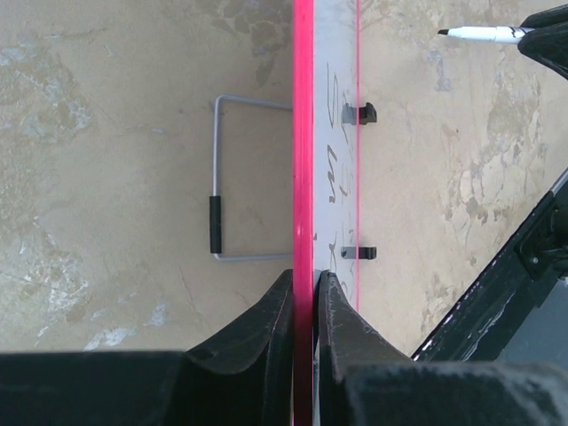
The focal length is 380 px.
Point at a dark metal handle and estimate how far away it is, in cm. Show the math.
Pixel: (215, 201)
Edge pixels: (215, 195), (215, 253)
Span in the image = 253 - 195 = 58 px
True span ~ 5.3 cm
Distance from the camera = focal length * true span / span in the image = 380 * 5.3 / 58 = 34.7 cm
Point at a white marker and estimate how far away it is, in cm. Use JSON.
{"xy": [502, 35], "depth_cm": 23.8}
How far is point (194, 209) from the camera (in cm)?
34.7
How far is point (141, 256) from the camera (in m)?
0.326
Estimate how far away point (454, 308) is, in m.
0.513
